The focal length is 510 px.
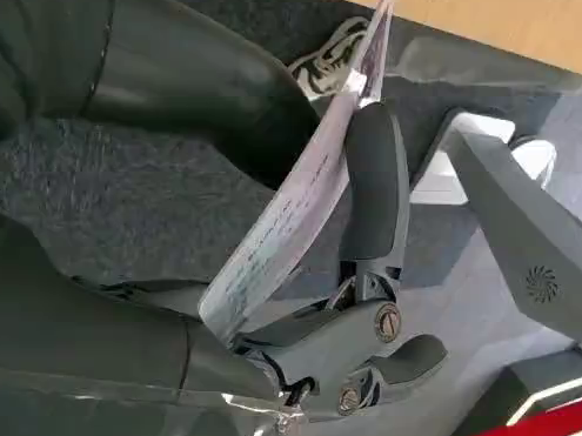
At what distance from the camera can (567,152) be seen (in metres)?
1.741

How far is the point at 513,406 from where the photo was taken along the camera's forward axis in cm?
281.9

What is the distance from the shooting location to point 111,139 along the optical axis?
1.054 metres

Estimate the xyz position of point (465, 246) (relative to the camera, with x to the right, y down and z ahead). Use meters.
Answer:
(0.650, 0.106, 1.837)

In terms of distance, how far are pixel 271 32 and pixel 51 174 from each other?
0.517m

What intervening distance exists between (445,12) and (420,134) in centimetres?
112.9

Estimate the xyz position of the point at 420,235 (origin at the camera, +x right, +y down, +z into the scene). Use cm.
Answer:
(43.9, 6.0, 168.2)

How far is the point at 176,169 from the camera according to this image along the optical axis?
1167 millimetres

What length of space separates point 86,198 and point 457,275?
139.1 cm

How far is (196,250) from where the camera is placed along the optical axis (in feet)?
4.440

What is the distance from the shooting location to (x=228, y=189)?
1.265m

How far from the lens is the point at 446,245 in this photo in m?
1.782

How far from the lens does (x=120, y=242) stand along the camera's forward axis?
1.232m

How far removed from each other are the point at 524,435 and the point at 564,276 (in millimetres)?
478

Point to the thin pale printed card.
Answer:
[302, 198]
